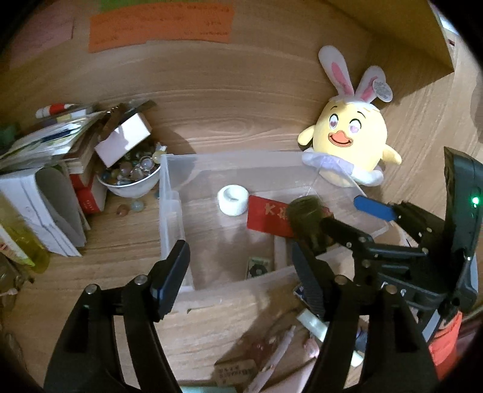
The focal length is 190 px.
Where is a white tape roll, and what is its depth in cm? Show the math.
Pixel: (232, 200)
Edge pixels: (231, 216), (234, 184)
Apparent size = sqrt((234 - 231)^2 + (216 - 184)^2) = 32 px
Physical size: about 4.4 cm
Depth = focal length * physical size / apparent size = 190 * 4.4 / 32 = 26.1 cm
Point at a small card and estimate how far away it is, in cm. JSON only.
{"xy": [256, 267], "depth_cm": 18.9}
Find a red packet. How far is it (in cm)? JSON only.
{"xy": [265, 216], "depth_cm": 23.3}
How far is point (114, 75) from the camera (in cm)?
17.3
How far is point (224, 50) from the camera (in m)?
0.213
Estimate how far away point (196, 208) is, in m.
0.255
